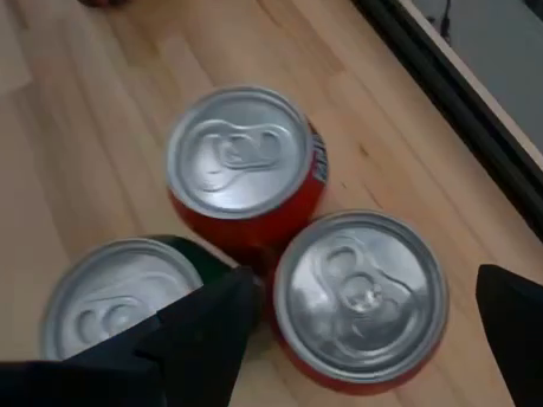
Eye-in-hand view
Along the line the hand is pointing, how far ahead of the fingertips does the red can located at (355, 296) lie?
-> 1.2 centimeters
